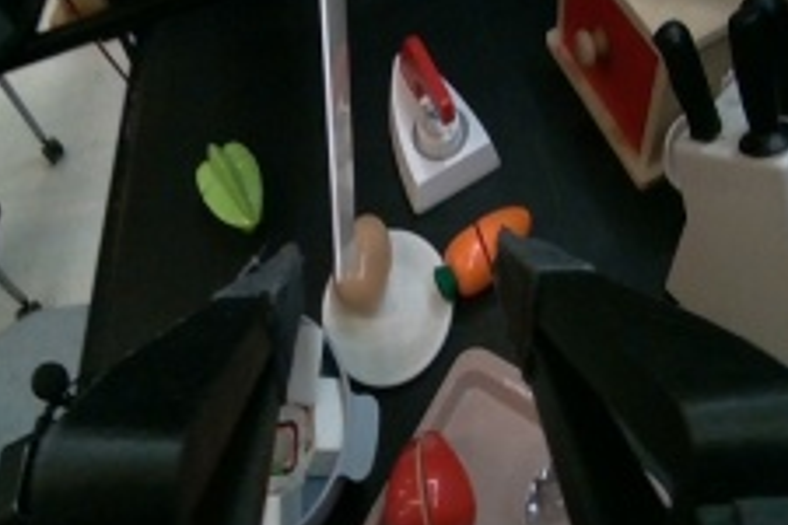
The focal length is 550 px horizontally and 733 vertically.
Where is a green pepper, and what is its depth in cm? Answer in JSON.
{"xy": [232, 187], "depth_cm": 47.1}
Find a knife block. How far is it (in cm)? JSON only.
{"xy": [758, 173], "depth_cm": 27.4}
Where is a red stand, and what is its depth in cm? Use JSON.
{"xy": [621, 19], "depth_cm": 38.8}
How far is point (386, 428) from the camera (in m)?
0.379
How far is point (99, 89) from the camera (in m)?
1.678
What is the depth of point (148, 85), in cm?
63.0
